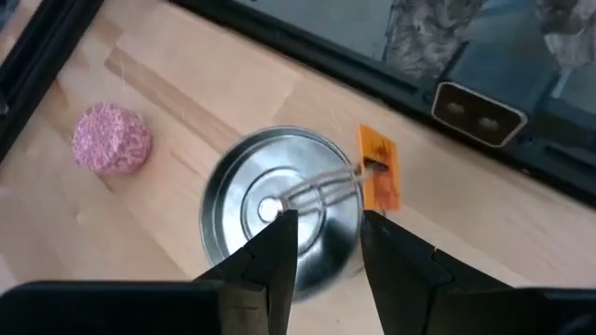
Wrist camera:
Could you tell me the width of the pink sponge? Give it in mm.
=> 67
